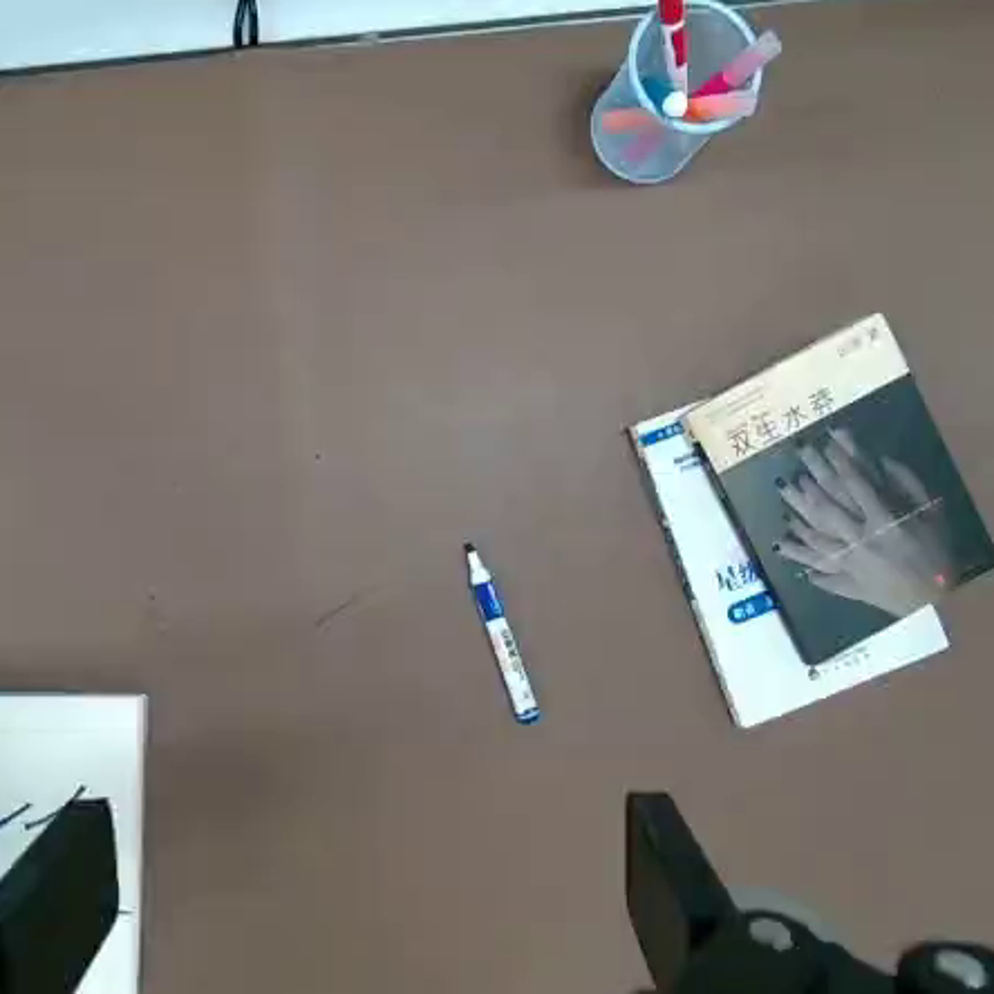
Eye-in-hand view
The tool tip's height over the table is 0.475 m.
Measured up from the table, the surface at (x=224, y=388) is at 0.000 m.
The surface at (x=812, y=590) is 0.026 m above the table.
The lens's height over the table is 0.633 m.
